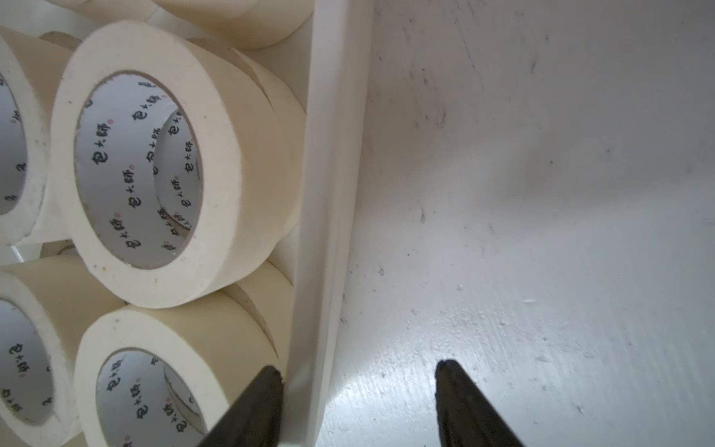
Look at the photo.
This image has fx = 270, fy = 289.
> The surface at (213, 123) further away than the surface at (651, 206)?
No
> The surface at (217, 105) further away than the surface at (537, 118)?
No
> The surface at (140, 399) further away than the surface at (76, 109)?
Yes
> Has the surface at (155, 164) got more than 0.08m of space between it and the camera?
Yes
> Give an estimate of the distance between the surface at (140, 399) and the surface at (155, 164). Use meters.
Roughly 0.122m
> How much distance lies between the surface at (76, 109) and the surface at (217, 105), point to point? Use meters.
Roughly 0.080m
